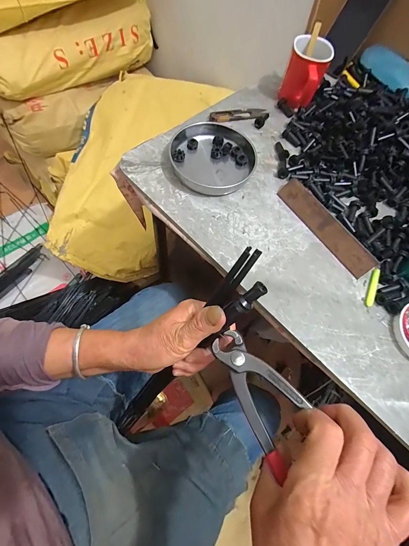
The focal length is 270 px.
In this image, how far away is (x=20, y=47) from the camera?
2.551 ft

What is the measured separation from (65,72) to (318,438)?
1155 mm

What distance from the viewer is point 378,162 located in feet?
1.553

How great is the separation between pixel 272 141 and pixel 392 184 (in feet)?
0.733

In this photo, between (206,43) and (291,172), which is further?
(206,43)

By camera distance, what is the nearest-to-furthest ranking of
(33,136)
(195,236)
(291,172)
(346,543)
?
(346,543)
(195,236)
(291,172)
(33,136)

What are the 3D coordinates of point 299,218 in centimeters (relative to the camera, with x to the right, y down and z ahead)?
(15.4, -8.8, 43.3)

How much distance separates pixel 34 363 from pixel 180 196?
0.296 metres

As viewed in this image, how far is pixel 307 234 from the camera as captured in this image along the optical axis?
0.422m

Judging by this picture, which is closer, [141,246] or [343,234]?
[343,234]

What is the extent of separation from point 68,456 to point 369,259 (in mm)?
473

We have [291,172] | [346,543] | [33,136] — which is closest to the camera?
[346,543]

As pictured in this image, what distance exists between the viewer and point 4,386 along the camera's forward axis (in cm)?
27.4

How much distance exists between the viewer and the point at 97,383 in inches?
17.80

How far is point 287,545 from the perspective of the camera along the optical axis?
168 mm

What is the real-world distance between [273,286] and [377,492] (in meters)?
0.239

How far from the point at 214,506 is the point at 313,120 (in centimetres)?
70.3

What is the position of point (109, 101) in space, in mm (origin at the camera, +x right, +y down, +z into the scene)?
(-333, -597, 932)

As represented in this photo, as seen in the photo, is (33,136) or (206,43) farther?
(206,43)

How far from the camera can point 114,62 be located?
982 mm

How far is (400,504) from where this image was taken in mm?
183

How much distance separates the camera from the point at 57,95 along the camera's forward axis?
92.5 centimetres

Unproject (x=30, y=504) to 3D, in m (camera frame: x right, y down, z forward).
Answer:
(-0.147, 0.195, 0.225)
